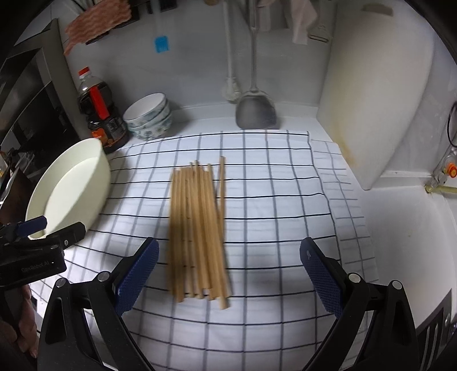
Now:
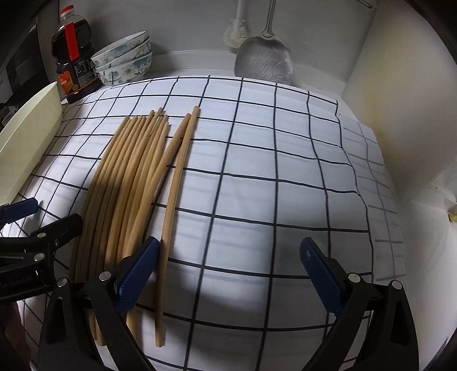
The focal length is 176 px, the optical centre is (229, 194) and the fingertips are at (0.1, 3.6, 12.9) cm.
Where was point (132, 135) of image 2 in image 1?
[187, 181]
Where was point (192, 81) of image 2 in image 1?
[211, 137]
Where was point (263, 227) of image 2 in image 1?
[270, 220]
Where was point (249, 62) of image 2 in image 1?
[245, 115]
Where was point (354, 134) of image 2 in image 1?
[322, 153]
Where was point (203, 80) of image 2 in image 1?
[218, 135]
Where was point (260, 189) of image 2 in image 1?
[266, 202]
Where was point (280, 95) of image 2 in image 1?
[269, 138]
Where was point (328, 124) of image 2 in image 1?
[303, 152]
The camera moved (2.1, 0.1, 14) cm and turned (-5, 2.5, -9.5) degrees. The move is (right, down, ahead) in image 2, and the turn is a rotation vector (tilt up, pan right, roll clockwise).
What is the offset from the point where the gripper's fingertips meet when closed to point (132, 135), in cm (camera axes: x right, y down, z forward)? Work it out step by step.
In image 1: (187, 181)
Lens distortion: too large to triangulate
Estimated depth ≈ 16.8 cm
Right of the camera ≈ -10.9 cm
Down from the camera ≈ -6.6 cm
Offset = (right, down, depth) - fingertips = (-10.9, -6.6, 16.8) - (0.1, 3.6, 12.9) = (-11.0, -10.2, 3.9) cm
Is that point where the fingertips would close? no
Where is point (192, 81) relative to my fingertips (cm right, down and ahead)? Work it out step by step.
In image 1: (211, 137)
Lens distortion: too large to triangulate
Estimated depth ≈ 20.6 cm
Right of the camera ≈ -5.2 cm
Down from the camera ≈ -15.8 cm
Offset = (right, down, depth) - fingertips = (-5.2, -15.8, 20.6) - (0.1, 3.6, 12.9) = (-5.3, -19.4, 7.7) cm
Is that point where the fingertips would close? no
